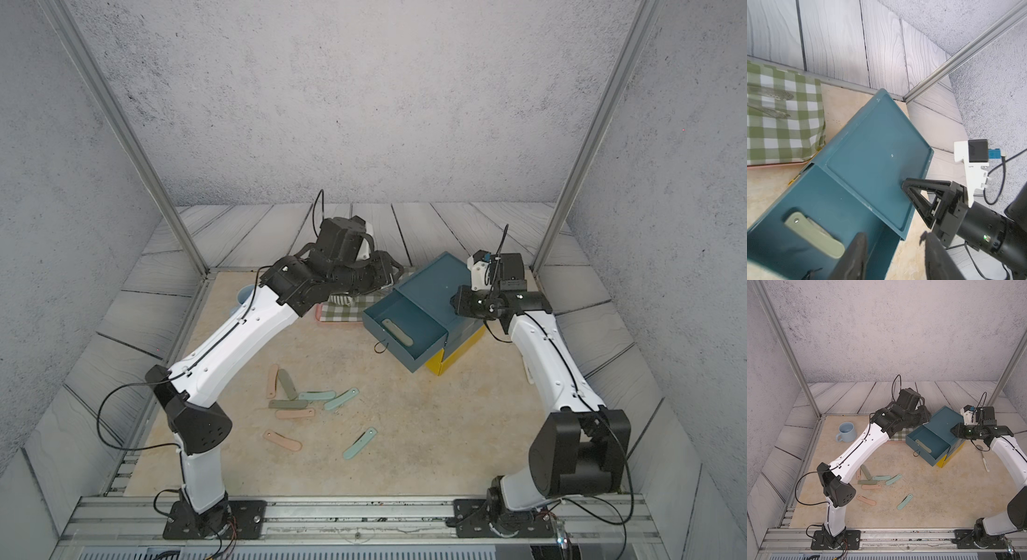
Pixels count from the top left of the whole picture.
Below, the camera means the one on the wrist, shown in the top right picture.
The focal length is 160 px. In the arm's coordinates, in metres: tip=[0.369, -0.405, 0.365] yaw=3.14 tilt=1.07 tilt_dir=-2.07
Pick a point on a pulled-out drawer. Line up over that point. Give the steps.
Pulled-out drawer: at (778, 245)
Going straight down, the gripper lands at: (804, 227)
Offset right in the image ~ -0.025 m
Offset up in the image ~ -0.019 m
Image right, in the arm's axes = (cos(yaw), sin(yaw)) = (cos(3.14), sin(3.14)) = (-1.000, 0.002)
Image up, in the arm's axes = (-sin(yaw), cos(yaw)) = (-0.002, -1.000)
Move = offset right * image right + offset up * image up = -0.025 * (-1.000, 0.002) + (-0.019) * (-0.002, -1.000) = (0.025, 0.019) m
Target = tip + move = (0.369, -0.405) + (0.025, 0.019) = (0.394, -0.386) m
Length of the move = sqrt(0.025**2 + 0.019**2) = 0.031 m
Lined up already (within 0.02 m)? 0.031 >= 0.02, so no
